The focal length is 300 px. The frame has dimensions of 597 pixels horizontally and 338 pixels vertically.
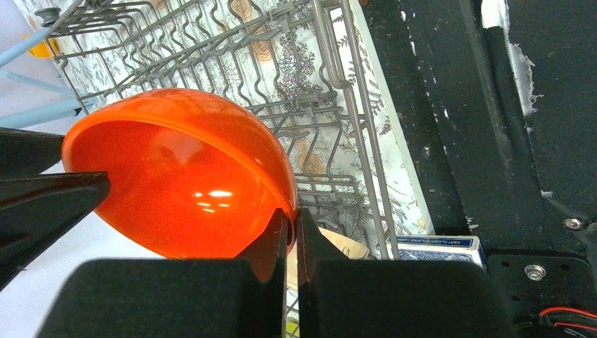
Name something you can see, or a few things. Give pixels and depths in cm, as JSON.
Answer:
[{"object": "glossy orange-red round bowl", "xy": [183, 183], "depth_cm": 18.4}]

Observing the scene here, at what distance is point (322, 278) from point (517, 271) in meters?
0.314

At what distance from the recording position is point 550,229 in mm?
239

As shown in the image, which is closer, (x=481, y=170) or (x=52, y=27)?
(x=481, y=170)

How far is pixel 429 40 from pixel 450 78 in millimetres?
33

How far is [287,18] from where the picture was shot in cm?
28.6

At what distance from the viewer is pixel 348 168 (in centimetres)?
33.0

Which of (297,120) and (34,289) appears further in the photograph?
(34,289)

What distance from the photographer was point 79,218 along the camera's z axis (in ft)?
0.438

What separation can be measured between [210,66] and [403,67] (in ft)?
0.793

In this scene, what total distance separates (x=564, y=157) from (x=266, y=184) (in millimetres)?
220

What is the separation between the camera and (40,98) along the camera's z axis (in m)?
0.653

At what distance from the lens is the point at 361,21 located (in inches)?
9.87

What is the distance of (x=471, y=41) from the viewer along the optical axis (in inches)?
8.35

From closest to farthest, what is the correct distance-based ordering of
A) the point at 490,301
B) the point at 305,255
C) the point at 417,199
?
1. the point at 490,301
2. the point at 305,255
3. the point at 417,199

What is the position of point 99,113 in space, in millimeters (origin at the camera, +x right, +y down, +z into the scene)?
(-75, -22, 112)

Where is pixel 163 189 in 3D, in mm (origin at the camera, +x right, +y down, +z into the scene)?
(-81, 10, 180)

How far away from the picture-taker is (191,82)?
1.367 feet
